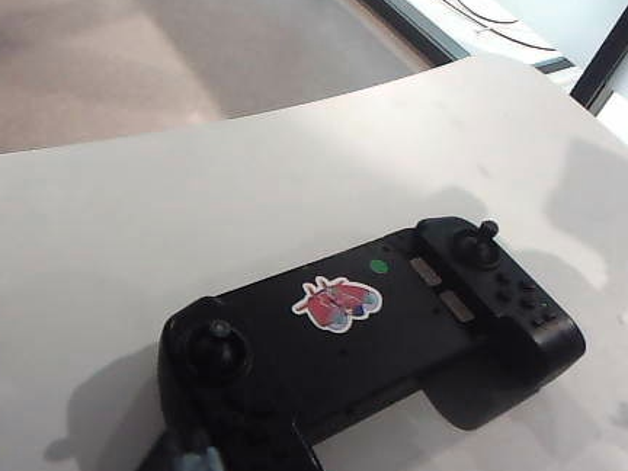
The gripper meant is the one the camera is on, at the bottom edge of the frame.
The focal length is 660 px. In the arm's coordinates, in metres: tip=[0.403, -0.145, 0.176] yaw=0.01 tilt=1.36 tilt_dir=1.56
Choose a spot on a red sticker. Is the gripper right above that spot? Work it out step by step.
Red sticker: at (335, 303)
Going straight down, the gripper lands: below the picture
Offset right in the picture ≈ 0.077 m
Offset up in the picture ≈ 0.180 m
Picture right, in the arm's axes = (cos(yaw), sin(yaw)) = (cos(0.01), sin(0.01)) = (1.000, 0.010)
Picture up, in the arm's axes = (-sin(yaw), cos(yaw)) = (-0.010, 1.000)
Move = offset right × picture right + offset up × picture up = 0.077 × (1.000, 0.010) + 0.180 × (-0.010, 1.000) = (0.075, 0.181) m
New position = tip + move = (0.403, -0.145) + (0.075, 0.181) = (0.478, 0.036) m
Length of the move = √(0.075² + 0.181²) = 0.196 m
Lined up (within 0.02 m)? 0.196 ≥ 0.02, so no
